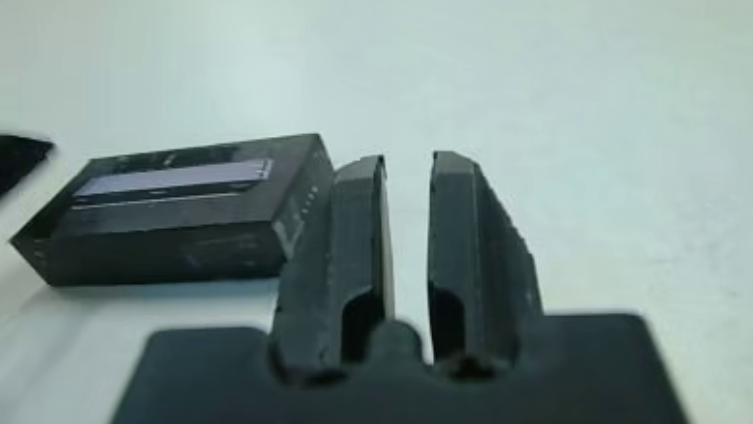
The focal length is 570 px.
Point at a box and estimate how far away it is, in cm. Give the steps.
Location: (159, 241)
Opposite edges: (13, 236), (308, 203)
Apparent size = √((308 − 13)² + (236 − 203)²) = 297 px
True size ≈ 11.4 cm
Distance = focal length × true size / apparent size = 570 × 11.4 / 297 = 21.9 cm
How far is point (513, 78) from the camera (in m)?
0.278
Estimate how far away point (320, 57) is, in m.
0.359
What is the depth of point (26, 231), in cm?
21.9
